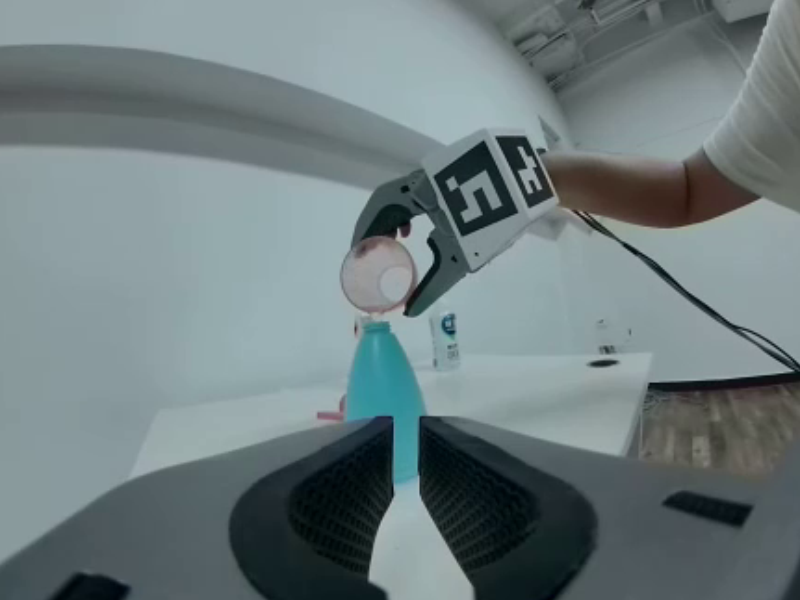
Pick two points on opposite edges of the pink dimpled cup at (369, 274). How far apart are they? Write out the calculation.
Actual size ~ 7.5 cm
Endpoints: (340, 274), (414, 274)
Size in the image = 414 - 340 = 74 px
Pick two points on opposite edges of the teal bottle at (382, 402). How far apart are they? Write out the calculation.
Actual size ~ 6.7 cm
Endpoints: (346, 402), (422, 402)
Size in the image = 422 - 346 = 76 px
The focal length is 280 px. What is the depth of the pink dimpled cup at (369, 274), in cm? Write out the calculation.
Depth = focal length * actual size / size in the image = 280 * 7.5 / 74 = 28.4 cm
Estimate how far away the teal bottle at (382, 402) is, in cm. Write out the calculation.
Depth = focal length * actual size / size in the image = 280 * 6.7 / 76 = 24.7 cm
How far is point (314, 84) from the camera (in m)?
0.644
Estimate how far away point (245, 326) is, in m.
0.602
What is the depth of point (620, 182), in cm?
26.6
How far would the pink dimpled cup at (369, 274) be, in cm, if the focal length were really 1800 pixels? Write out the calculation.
Depth = focal length * actual size / size in the image = 1800 * 7.5 / 74 = 182.4 cm
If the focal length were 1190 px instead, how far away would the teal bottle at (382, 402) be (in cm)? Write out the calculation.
Depth = focal length * actual size / size in the image = 1190 * 6.7 / 76 = 104.9 cm
